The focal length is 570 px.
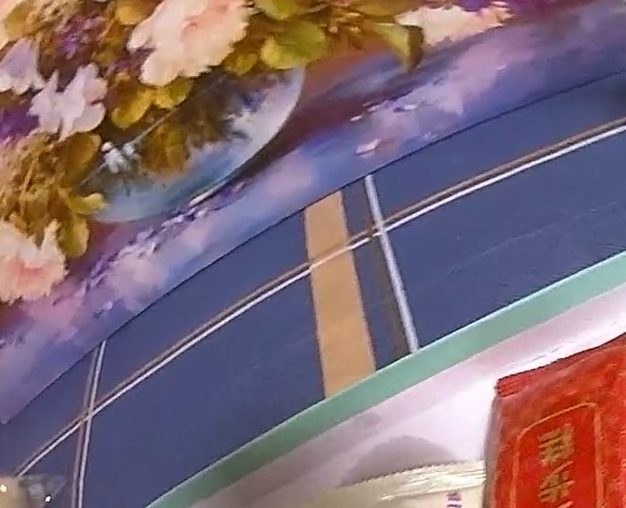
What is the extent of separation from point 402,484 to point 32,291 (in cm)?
34.9

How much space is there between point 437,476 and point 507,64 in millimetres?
259

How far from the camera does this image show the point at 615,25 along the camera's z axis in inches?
12.10

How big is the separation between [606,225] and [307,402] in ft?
0.528

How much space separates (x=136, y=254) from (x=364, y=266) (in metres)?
0.181

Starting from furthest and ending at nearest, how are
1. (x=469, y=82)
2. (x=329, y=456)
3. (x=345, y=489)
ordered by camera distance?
(x=469, y=82) > (x=329, y=456) > (x=345, y=489)

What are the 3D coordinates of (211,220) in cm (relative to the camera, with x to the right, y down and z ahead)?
(-6.9, -2.5, 38.6)

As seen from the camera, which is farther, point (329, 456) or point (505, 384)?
point (329, 456)

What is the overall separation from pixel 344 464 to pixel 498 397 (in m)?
0.069

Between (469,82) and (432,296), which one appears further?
(469,82)

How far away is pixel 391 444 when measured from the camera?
213 mm

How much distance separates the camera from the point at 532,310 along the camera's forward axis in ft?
0.635

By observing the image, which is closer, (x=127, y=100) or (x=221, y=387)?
(x=221, y=387)

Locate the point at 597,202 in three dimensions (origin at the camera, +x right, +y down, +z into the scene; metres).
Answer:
(0.132, -0.031, 0.250)

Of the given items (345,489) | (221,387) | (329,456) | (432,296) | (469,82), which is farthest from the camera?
(469,82)

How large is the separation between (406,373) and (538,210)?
0.117 m

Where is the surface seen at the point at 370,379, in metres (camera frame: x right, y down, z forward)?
(0.021, 0.047, 0.207)

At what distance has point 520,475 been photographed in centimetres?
15.7

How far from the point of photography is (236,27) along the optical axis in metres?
0.325

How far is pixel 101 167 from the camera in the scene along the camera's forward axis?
36.6 centimetres

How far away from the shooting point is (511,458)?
165mm

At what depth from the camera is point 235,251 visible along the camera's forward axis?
0.395 m

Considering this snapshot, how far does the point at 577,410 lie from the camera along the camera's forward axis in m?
0.157
